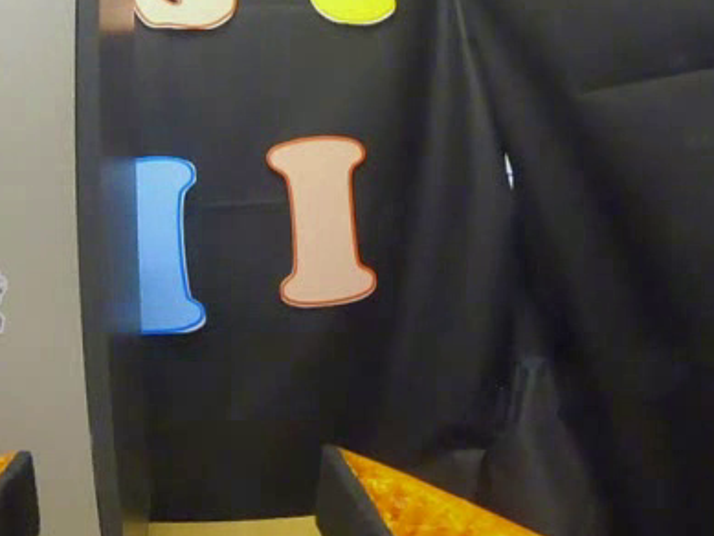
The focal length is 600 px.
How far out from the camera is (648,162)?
69.9 centimetres

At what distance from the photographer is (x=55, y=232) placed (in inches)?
12.97

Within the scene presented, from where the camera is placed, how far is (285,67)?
3.093 ft

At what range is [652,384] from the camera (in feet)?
2.36

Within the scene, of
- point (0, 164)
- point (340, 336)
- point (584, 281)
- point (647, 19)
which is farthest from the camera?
point (340, 336)

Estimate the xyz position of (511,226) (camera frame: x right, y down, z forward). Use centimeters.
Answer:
(27.3, -7.5, 100.0)

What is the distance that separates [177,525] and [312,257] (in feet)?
1.77

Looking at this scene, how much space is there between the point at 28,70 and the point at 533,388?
36.91 inches

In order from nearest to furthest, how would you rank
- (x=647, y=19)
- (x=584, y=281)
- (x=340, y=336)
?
(x=647, y=19), (x=584, y=281), (x=340, y=336)

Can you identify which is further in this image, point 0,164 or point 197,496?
point 197,496

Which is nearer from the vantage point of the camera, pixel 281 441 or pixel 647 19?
pixel 647 19

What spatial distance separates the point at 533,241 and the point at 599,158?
21.9 centimetres

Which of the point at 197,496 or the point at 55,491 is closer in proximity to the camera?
the point at 55,491

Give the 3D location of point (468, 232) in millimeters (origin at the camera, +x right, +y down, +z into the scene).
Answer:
(199, -66, 1014)

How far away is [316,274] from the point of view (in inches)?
38.15

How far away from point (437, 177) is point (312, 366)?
42.6 cm

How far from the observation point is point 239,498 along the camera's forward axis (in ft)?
3.09

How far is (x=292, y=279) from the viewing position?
37.61 inches

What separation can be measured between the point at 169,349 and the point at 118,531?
21.44 inches

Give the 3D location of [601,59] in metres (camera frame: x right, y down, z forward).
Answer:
(0.373, -0.314, 0.746)

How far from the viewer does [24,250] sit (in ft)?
1.05

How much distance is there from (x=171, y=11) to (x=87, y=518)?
2.897 ft

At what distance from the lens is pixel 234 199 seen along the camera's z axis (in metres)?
0.92
